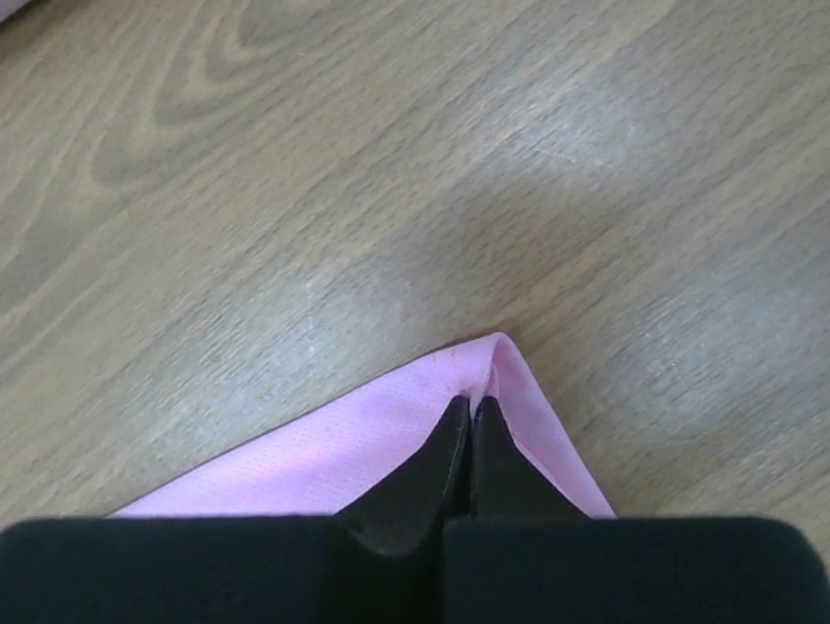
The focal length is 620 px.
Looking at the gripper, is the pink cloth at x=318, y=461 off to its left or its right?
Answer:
left
